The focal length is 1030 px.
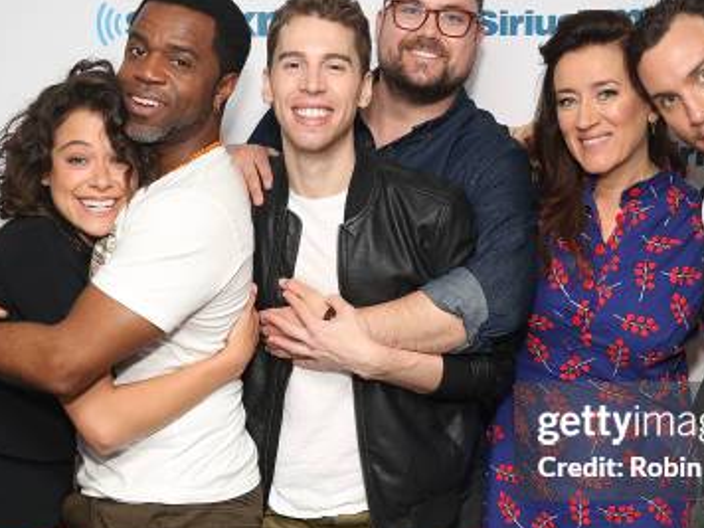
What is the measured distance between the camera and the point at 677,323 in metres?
1.98

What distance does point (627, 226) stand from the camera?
6.62 ft

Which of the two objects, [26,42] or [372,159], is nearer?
[372,159]

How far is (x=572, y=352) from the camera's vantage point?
2.04 metres

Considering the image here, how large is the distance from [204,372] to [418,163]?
2.31 ft

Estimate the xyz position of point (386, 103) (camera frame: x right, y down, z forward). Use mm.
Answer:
(79, -359, 2331)

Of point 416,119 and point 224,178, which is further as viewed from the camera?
point 416,119

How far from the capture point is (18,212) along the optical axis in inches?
73.2

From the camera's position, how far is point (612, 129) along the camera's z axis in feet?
6.60

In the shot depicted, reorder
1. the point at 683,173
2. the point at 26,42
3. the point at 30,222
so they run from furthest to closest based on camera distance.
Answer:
the point at 26,42 > the point at 683,173 > the point at 30,222

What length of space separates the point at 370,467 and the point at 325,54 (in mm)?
762

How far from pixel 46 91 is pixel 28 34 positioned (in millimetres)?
781

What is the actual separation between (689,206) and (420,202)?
1.82 ft

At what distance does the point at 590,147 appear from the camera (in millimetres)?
2027

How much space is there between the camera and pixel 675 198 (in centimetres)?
205

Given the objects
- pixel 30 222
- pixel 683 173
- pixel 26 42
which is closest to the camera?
pixel 30 222

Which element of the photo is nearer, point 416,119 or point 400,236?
point 400,236

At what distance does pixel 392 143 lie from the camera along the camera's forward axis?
2.27m

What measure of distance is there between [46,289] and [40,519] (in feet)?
1.35

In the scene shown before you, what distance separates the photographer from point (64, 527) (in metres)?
1.89

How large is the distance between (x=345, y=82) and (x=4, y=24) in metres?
1.13

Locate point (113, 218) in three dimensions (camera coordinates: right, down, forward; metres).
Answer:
(-0.42, -0.08, 1.86)

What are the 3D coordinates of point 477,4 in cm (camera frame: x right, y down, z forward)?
(28, -58, 231)
